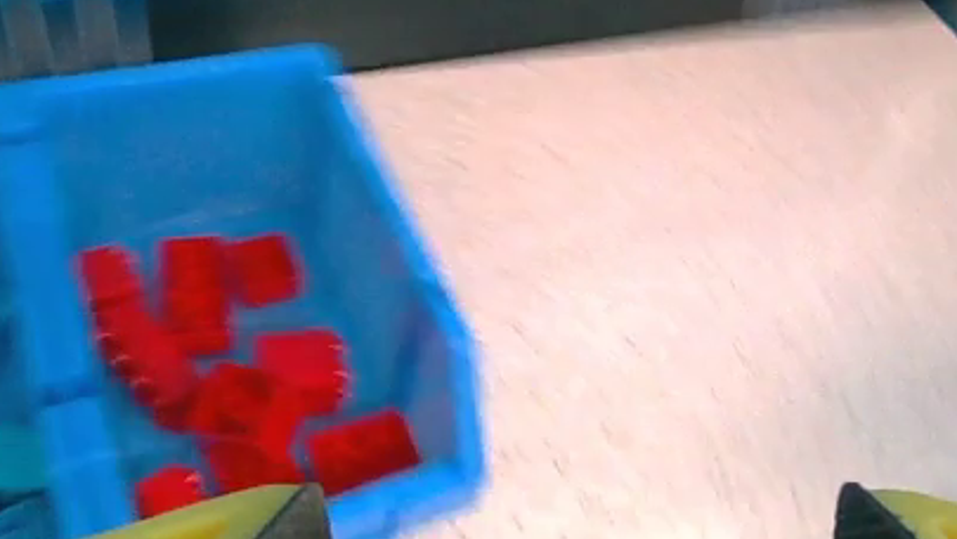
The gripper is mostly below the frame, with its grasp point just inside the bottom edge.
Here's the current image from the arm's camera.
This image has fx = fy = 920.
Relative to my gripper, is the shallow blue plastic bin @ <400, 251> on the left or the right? left
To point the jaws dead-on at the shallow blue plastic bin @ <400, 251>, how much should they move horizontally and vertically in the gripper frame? left: 8.3 centimetres, down: 13.8 centimetres
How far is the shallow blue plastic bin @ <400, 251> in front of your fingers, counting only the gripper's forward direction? approximately 29.1 centimetres
